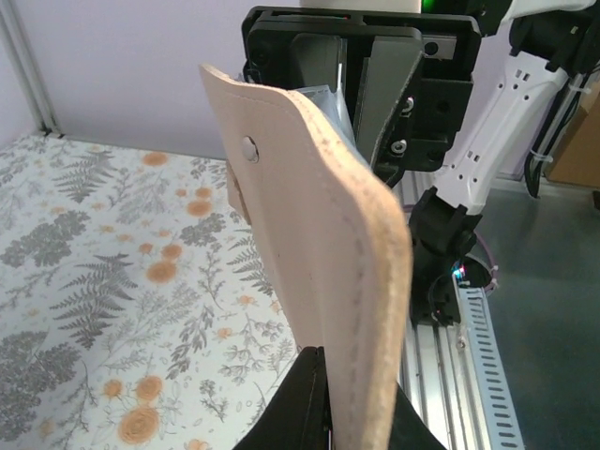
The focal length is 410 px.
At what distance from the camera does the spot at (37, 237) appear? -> 63.8cm
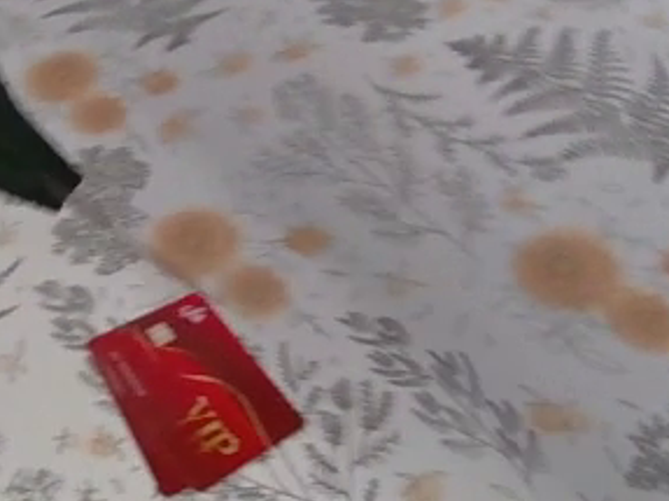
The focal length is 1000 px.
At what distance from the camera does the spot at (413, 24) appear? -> 57.5cm
